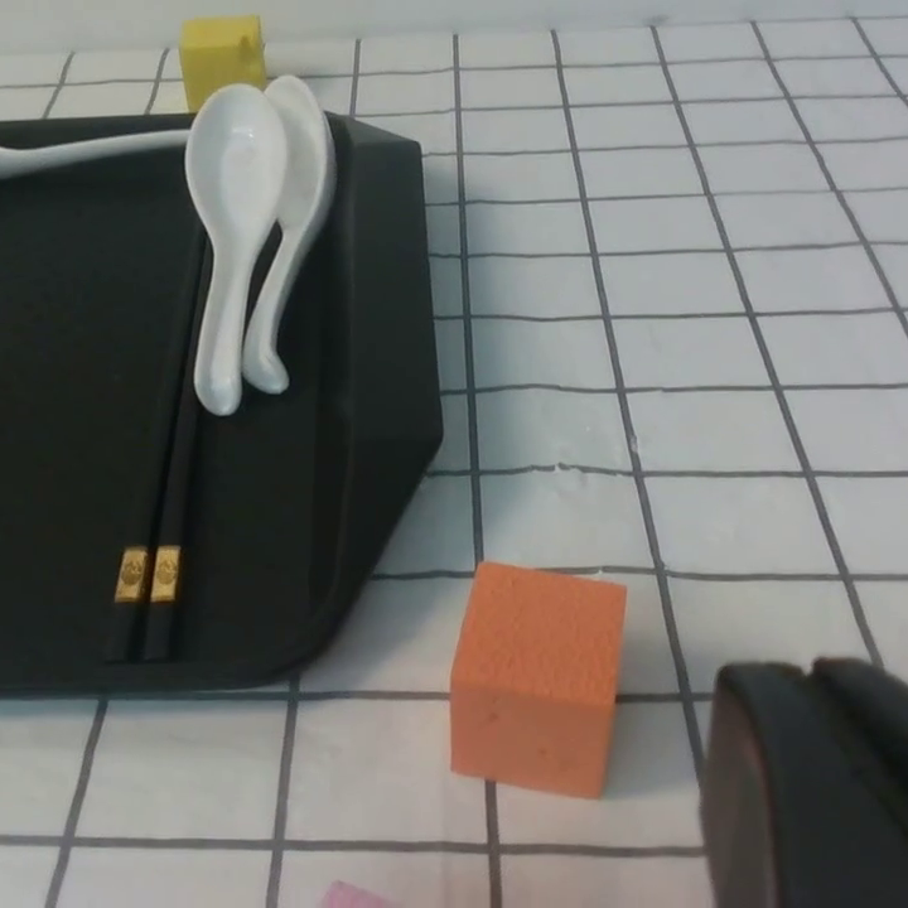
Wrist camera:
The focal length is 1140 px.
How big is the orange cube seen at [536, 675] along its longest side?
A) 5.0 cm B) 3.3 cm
A
